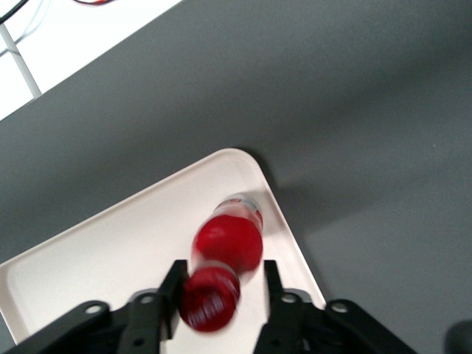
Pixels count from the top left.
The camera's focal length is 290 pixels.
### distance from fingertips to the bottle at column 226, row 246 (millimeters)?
15 millimeters.

